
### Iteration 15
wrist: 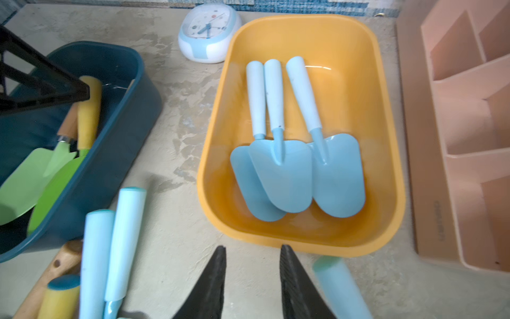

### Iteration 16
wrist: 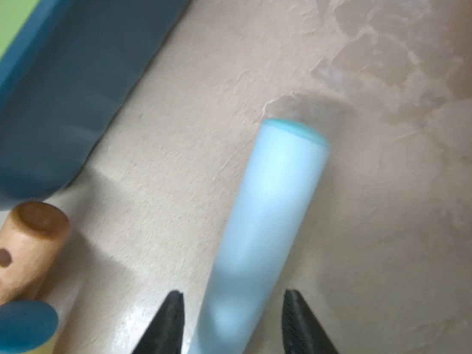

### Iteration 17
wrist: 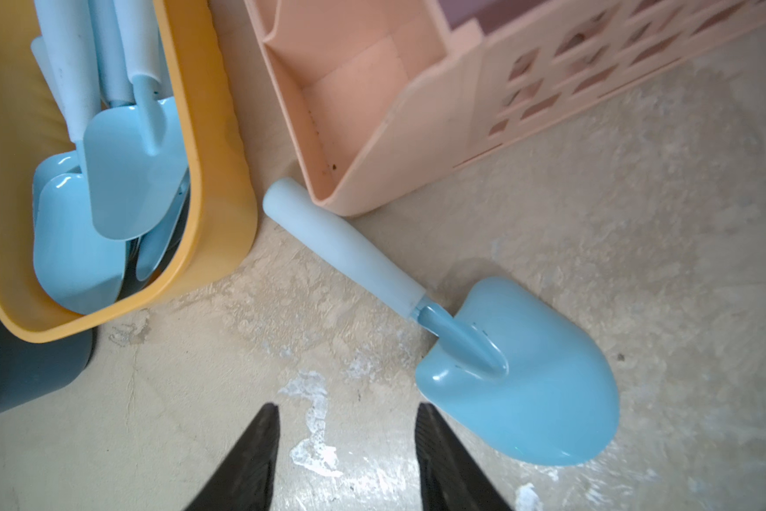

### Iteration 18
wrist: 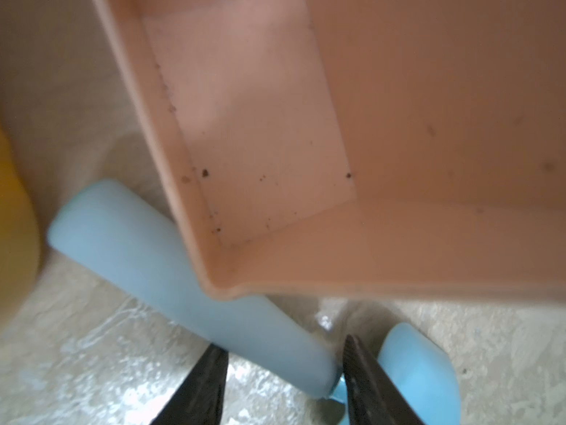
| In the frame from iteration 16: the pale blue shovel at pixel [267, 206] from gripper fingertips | 0.035 m. |
